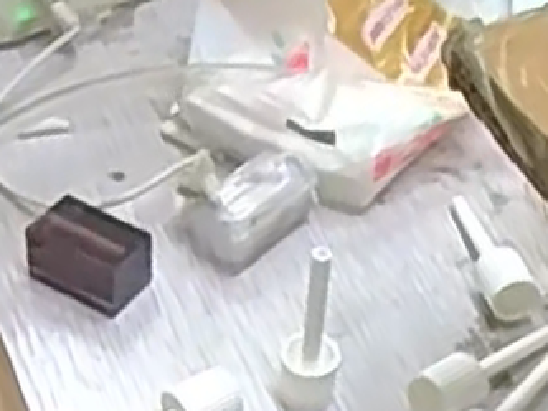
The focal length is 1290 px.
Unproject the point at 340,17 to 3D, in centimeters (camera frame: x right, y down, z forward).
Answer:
(2.8, -7.9, 53.7)

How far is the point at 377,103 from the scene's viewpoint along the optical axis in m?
0.50

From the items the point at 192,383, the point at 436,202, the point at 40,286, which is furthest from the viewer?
the point at 436,202

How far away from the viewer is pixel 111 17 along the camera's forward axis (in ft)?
1.91

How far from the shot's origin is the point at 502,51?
33.8cm

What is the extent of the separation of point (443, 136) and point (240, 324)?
0.13 meters

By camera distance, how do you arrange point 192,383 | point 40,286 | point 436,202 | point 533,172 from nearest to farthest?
point 533,172
point 192,383
point 40,286
point 436,202

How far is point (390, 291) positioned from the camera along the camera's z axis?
0.47 meters

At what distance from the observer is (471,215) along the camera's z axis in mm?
505

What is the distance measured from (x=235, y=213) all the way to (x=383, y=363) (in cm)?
7.5

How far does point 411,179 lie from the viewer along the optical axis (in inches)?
20.36

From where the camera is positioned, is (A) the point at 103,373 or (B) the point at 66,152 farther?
(B) the point at 66,152

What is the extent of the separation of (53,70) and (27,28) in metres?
0.03

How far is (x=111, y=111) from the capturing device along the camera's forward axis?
530 mm

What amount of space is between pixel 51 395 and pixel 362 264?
12.6cm

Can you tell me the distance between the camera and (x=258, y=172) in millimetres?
479

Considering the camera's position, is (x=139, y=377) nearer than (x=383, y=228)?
Yes

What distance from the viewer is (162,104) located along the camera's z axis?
1.760ft

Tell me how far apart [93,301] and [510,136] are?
189 mm

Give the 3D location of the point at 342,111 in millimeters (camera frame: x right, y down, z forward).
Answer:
(26, -36, 487)

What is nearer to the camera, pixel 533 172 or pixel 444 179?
pixel 533 172

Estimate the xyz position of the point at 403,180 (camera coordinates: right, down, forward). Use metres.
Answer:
(0.052, -0.010, 0.515)

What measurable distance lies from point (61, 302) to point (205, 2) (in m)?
0.16
